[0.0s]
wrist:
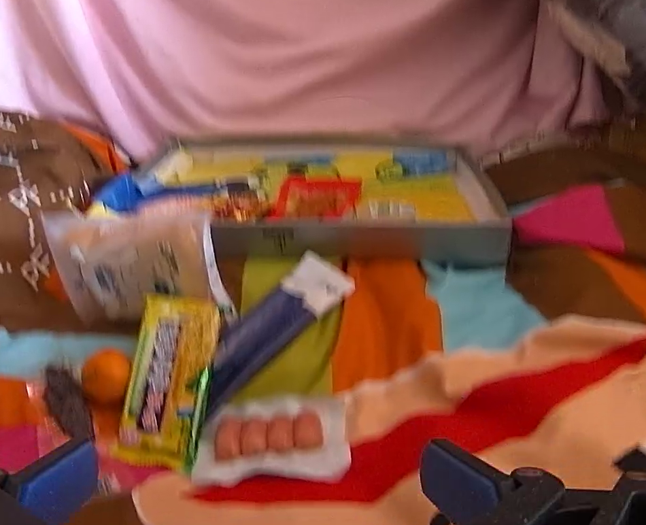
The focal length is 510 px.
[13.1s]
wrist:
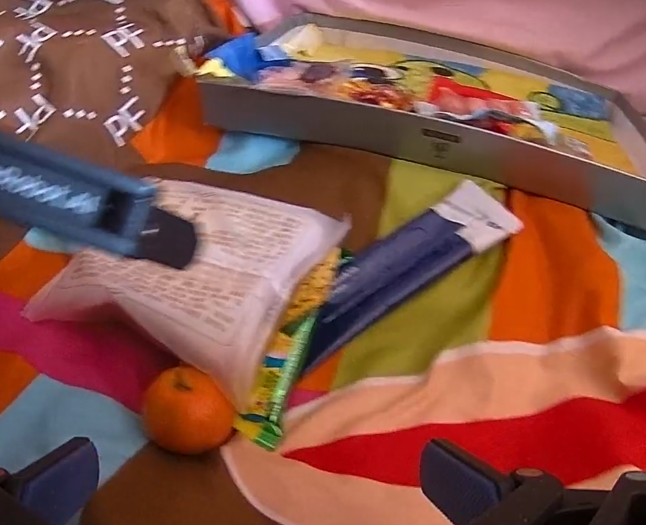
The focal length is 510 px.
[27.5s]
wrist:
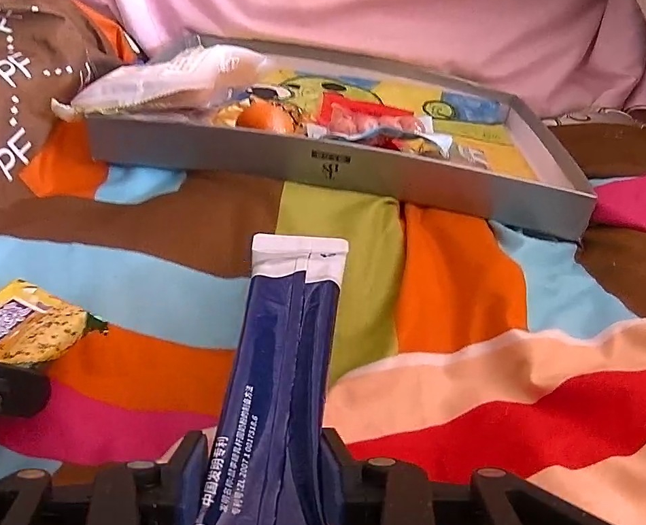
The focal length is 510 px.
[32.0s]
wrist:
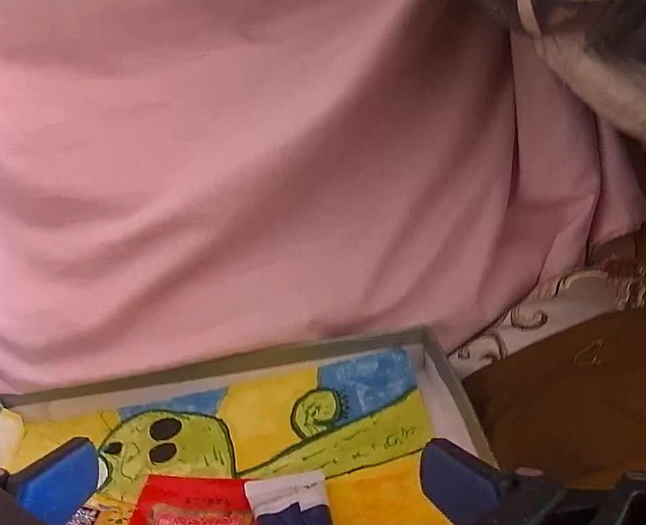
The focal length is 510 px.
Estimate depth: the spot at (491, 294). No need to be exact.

The z-distance from the camera to the spot at (491, 294) is 35 centimetres.

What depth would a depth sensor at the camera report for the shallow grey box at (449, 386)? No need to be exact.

The z-distance from the camera to the shallow grey box at (449, 386) is 29 centimetres.

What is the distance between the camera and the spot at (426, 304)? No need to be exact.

The distance from the camera to the spot at (426, 304) comes out to 35 centimetres.

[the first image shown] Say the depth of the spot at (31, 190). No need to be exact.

The spot at (31, 190) sits 41 centimetres from the camera.

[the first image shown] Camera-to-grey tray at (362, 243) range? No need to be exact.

The distance from the camera to the grey tray at (362, 243) is 38 centimetres.

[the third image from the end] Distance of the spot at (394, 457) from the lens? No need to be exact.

From the look of it, the spot at (394, 457) is 19 centimetres from the camera.

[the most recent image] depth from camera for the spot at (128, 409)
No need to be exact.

The spot at (128, 409) is at a depth of 35 centimetres.

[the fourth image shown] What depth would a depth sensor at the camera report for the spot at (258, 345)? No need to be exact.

The z-distance from the camera to the spot at (258, 345) is 34 centimetres.

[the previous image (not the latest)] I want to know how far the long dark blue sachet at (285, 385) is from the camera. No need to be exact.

Seen from the camera, the long dark blue sachet at (285, 385) lies at a depth of 14 centimetres.

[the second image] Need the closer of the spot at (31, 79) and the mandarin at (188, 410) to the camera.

Checking the spot at (31, 79) against the mandarin at (188, 410), the one with less depth is the mandarin at (188, 410).

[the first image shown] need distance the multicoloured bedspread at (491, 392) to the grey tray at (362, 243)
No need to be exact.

The Euclidean distance from the multicoloured bedspread at (491, 392) to the grey tray at (362, 243) measures 16 centimetres.

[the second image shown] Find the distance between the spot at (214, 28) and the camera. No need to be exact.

The range from the camera to the spot at (214, 28) is 42 centimetres.

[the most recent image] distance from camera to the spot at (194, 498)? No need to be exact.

The depth of the spot at (194, 498) is 26 centimetres.

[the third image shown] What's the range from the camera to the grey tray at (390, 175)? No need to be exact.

Seen from the camera, the grey tray at (390, 175) lies at a depth of 31 centimetres.

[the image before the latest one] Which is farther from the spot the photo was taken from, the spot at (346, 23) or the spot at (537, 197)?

Of the spot at (346, 23) and the spot at (537, 197), the one farther from the camera is the spot at (346, 23).

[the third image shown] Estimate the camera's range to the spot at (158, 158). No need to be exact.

Along the camera's viewing axis, the spot at (158, 158) is 32 centimetres out.

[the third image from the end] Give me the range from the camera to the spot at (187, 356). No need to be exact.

The distance from the camera to the spot at (187, 356) comes out to 19 centimetres.

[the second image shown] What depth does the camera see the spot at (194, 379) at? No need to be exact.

Seen from the camera, the spot at (194, 379) lies at a depth of 18 centimetres.

